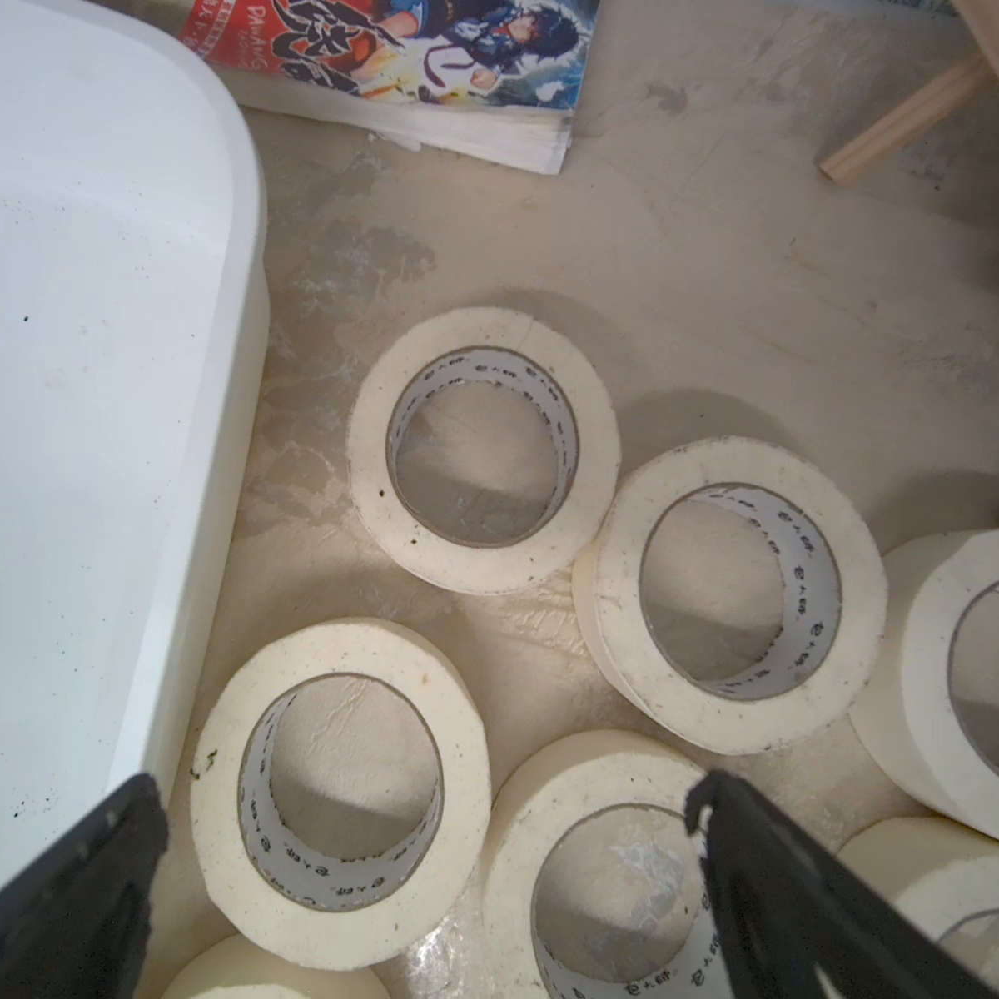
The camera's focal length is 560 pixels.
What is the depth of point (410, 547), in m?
0.230
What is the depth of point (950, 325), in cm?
27.8
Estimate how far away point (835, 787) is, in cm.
24.8
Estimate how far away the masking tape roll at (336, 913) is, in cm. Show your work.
True span ≈ 11.5 cm
Edges: (191, 794), (489, 794)
Span in the image = 489 − 191 = 298 px
Distance = focal length × true span ÷ span in the image = 560 × 11.5 ÷ 298 = 21.6 cm
